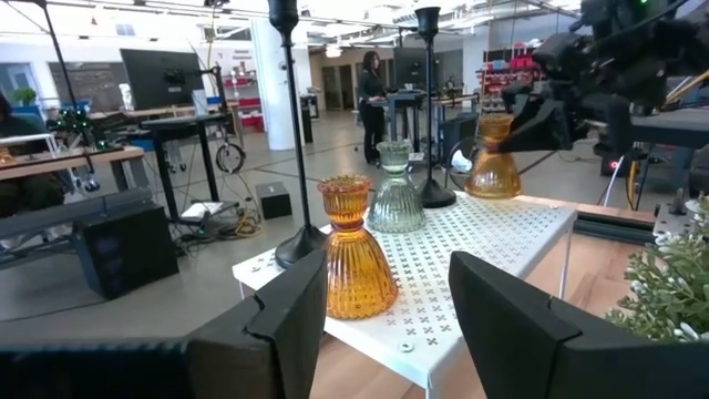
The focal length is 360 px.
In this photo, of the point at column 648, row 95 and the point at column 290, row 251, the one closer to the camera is the point at column 290, row 251.
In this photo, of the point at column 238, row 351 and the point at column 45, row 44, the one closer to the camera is the point at column 238, row 351.
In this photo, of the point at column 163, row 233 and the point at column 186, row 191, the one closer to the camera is the point at column 163, row 233.
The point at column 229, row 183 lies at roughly 4.1m from the camera.
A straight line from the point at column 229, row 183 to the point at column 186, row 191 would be 0.5m long.
